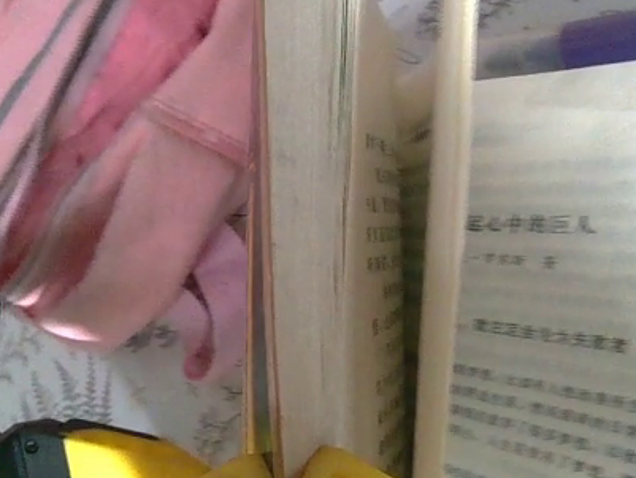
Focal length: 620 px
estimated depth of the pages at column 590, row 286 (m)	0.172
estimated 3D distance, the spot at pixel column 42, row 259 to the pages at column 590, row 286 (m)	0.205
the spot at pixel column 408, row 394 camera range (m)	0.154
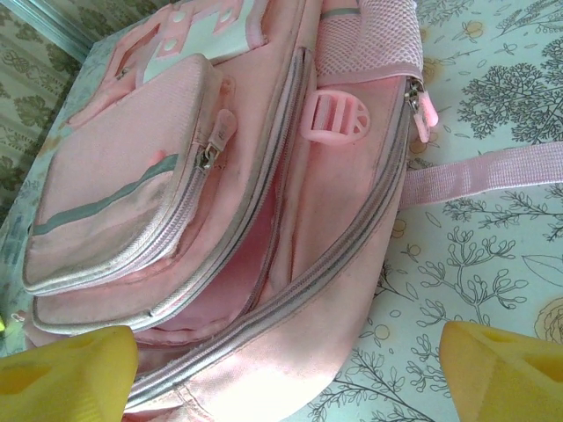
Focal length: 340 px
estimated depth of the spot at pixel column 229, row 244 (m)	0.169
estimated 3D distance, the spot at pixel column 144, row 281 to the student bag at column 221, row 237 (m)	0.052
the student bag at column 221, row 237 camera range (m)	0.171
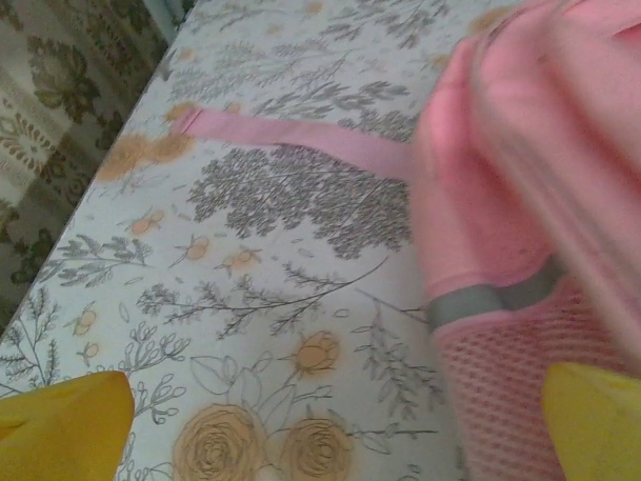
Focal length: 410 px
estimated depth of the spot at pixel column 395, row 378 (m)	0.163
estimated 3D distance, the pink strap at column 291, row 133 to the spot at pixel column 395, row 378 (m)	0.166
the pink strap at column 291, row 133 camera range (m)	0.262
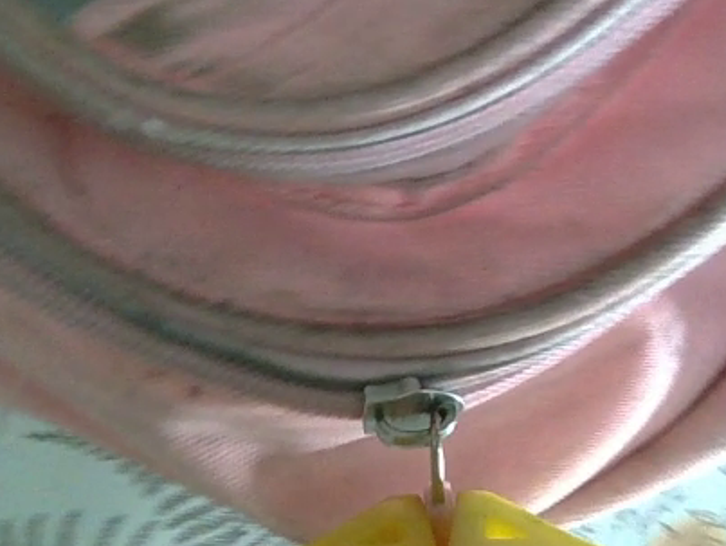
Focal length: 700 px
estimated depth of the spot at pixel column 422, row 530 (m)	0.081
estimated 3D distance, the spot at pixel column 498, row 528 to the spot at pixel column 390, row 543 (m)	0.013
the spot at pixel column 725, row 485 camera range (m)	0.191
